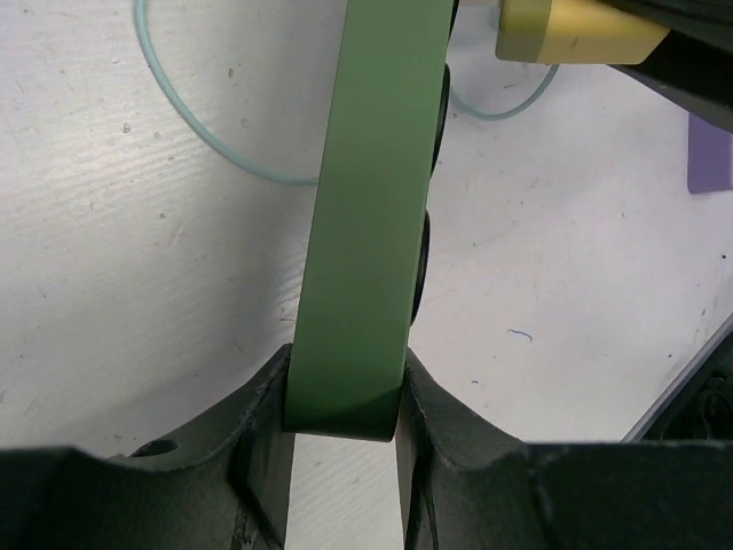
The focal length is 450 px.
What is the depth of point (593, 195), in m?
0.304
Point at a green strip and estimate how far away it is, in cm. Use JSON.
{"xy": [347, 361], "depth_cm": 11.0}
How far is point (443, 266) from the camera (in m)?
0.232
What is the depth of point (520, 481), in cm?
3.8
